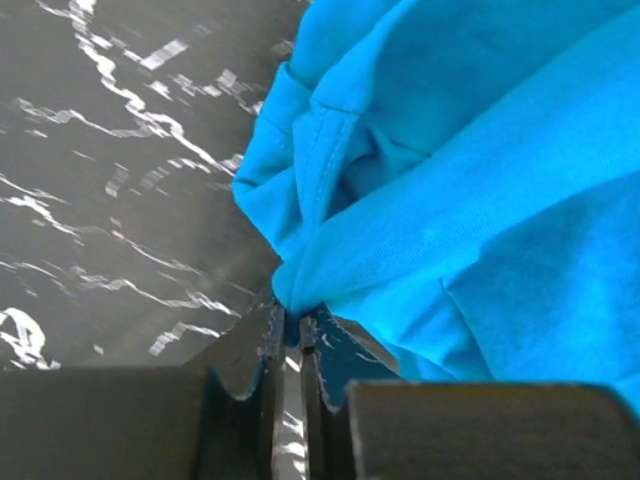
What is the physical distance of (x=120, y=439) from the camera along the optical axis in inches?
1.30

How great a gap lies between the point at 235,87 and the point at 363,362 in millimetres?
123

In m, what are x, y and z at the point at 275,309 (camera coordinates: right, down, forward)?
(-0.011, 0.017, 0.119)

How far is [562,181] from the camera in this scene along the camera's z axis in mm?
129

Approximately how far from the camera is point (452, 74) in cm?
14.6

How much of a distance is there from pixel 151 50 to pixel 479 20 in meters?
0.12

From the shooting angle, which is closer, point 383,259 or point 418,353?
point 383,259

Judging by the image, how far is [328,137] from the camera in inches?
5.28

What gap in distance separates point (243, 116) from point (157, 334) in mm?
98

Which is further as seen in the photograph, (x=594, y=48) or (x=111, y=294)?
(x=111, y=294)

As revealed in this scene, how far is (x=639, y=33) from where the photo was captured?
12.3cm

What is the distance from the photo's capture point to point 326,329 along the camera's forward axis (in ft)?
0.35

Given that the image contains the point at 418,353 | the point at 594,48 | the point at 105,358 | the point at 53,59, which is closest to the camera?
the point at 594,48

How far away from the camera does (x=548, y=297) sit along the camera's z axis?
0.450ft

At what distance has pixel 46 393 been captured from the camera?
0.03m

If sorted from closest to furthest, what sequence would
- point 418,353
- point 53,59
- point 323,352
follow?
1. point 323,352
2. point 418,353
3. point 53,59

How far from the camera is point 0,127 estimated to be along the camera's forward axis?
0.632 ft

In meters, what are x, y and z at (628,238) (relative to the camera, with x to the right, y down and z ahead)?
(0.081, 0.000, 0.131)

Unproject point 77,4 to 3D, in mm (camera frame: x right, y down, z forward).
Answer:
(-91, -89, 177)

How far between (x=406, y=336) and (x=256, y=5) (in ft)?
0.40

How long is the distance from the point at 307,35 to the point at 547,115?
2.92 inches

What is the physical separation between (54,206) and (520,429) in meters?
0.21

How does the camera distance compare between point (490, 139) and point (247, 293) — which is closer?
point (490, 139)
